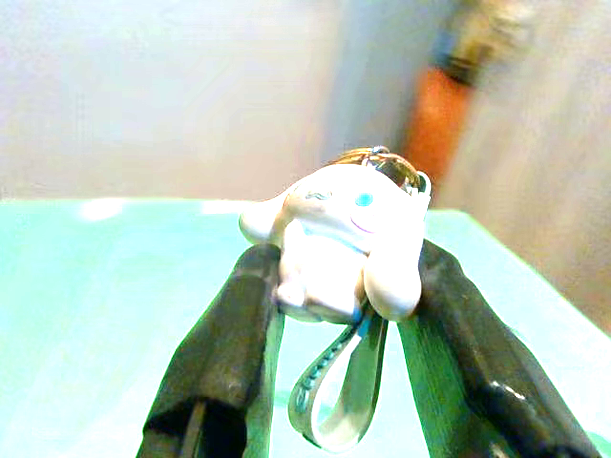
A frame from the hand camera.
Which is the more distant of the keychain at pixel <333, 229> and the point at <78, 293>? point at <78, 293>
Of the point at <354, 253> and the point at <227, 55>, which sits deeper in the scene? point at <227, 55>
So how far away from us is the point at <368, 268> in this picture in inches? 3.3
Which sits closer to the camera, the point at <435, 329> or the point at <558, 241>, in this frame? point at <435, 329>
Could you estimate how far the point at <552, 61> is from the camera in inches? 30.5
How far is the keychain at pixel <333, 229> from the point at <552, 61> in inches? 35.6
